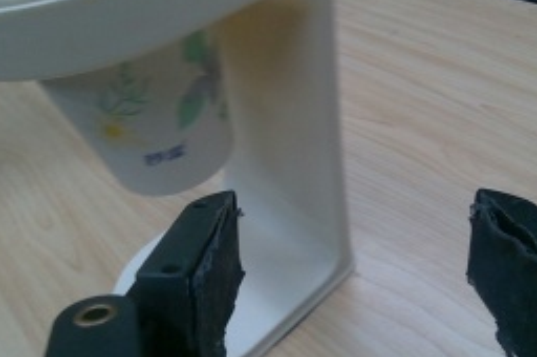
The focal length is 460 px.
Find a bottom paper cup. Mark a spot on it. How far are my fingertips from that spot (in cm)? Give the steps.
Where the fingertips would meet: pixel (351, 224), depth: about 11.2 cm
Bottom paper cup: pixel (156, 120), depth: about 15.4 cm
Forward = object depth - fingertip depth = 15.4 - 11.2 = 4.2 cm
Right of the fingertips: about -6.3 cm
Down from the fingertips: about -3.2 cm
Straight-line distance = sqrt(forward^2 + right^2 + down^2) = sqrt(4.2^2 + (-6.3)^2 + (-3.2)^2) = 8.2 cm
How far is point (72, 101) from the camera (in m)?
0.145
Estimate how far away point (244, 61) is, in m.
0.194
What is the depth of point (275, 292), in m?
0.243
